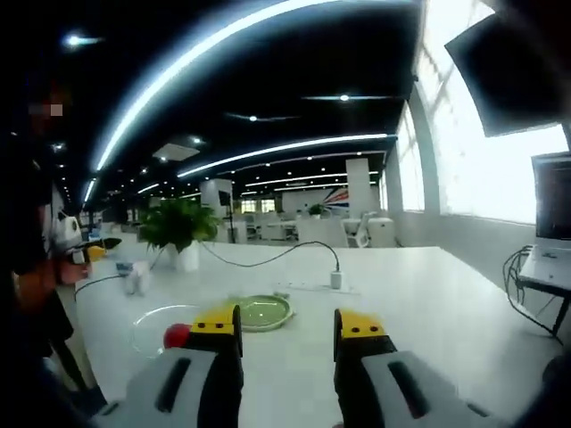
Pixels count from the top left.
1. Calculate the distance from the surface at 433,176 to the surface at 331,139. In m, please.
2.67 m
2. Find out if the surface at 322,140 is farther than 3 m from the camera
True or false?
true
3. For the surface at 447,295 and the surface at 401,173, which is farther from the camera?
the surface at 401,173
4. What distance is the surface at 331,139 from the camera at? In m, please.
3.93 m
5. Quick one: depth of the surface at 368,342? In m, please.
0.07 m
